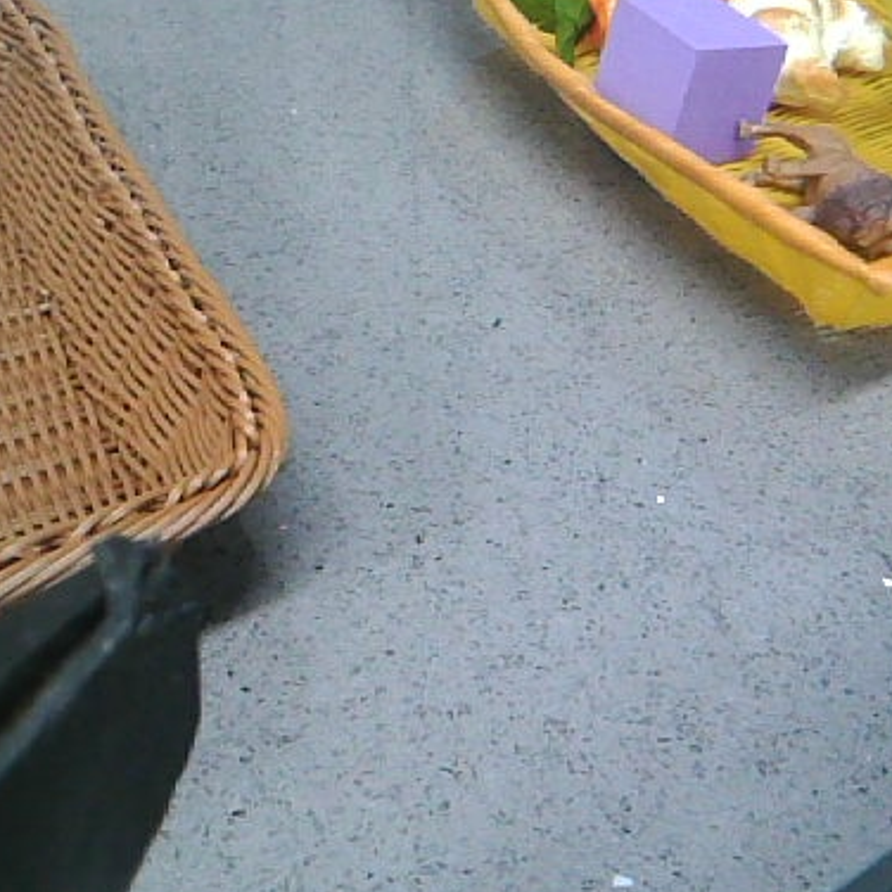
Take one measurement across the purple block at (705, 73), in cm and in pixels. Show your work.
Actual size ≈ 8.1 cm
Edges: (613, 19), (764, 108)
Size in the image = √((764 − 613)² + (108 − 19)²) = 175 px
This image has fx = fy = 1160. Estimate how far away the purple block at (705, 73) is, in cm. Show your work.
Distance = focal length × actual size ÷ size in the image = 1160 × 8.1 ÷ 175 = 53.7 cm
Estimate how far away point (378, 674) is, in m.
0.342
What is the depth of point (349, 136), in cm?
56.8
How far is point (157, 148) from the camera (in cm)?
54.4
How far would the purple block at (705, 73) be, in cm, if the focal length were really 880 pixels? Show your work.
Distance = focal length × actual size ÷ size in the image = 880 × 8.1 ÷ 175 = 40.7 cm
